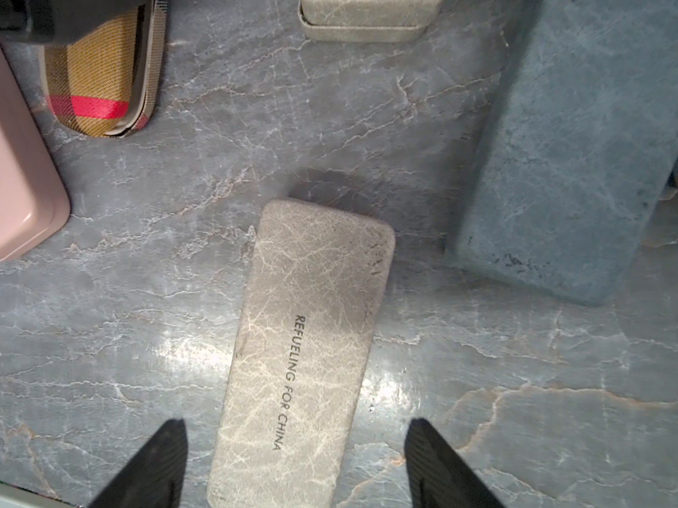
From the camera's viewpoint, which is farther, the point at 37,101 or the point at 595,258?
the point at 37,101

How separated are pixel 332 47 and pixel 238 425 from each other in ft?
0.642

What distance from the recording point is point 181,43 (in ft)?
0.621

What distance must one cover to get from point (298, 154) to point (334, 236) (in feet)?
0.199

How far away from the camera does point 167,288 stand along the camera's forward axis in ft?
0.659

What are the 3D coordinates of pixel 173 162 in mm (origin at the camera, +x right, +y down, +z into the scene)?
(-104, -54, 195)

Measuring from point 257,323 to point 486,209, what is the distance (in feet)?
0.377

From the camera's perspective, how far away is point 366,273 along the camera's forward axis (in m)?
0.157

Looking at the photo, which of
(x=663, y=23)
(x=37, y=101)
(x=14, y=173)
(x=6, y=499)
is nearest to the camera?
(x=663, y=23)

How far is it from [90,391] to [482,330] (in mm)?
253

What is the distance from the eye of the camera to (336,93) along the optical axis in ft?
0.615

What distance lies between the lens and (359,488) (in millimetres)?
203

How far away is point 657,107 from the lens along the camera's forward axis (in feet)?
0.491

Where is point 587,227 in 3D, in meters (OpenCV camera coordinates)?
(0.101, -0.010, 0.154)

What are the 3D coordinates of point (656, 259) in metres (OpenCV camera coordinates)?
(0.152, 0.003, 0.186)

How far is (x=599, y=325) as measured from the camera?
19.0 cm

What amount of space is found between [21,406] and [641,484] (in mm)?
385

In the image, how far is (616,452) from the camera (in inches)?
7.65

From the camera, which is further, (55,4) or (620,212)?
(620,212)

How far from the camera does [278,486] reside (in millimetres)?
165

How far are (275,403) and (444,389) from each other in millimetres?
95

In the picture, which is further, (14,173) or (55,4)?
(14,173)

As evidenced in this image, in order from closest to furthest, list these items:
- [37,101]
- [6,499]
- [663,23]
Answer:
1. [663,23]
2. [37,101]
3. [6,499]
